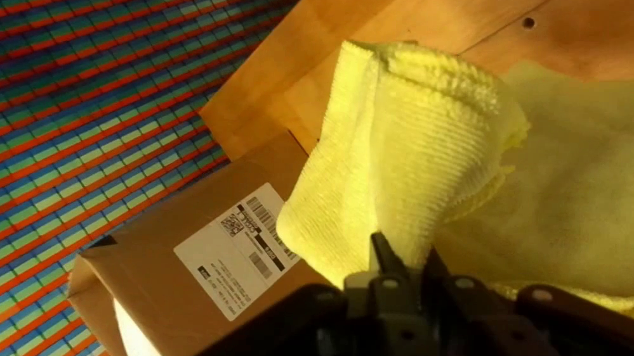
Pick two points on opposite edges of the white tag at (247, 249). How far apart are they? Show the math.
Actual size ≈ 10.0 cm
Edge pixels: (220, 215), (273, 282)
Size in pixels = √((273 - 220)² + (282 - 215)²) = 85 px
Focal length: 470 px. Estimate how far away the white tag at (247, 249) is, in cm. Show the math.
Depth = focal length × actual size / size in pixels = 470 × 10.0 / 85 = 55.3 cm
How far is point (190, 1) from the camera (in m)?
1.09
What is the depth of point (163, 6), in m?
1.04
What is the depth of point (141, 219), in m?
0.49
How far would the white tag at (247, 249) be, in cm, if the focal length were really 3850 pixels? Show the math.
Depth = focal length × actual size / size in pixels = 3850 × 10.0 / 85 = 452.9 cm
